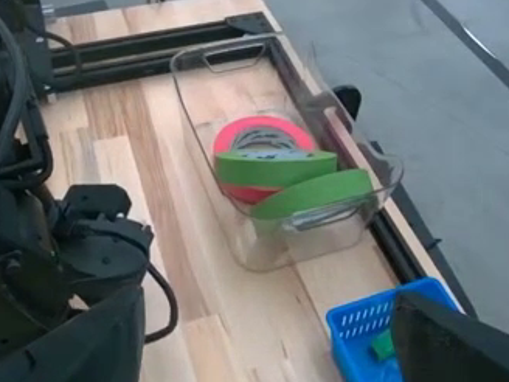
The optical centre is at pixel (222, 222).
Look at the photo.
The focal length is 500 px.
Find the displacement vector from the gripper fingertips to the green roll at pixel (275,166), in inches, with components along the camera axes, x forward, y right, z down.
(13.6, 1.4, -2.7)
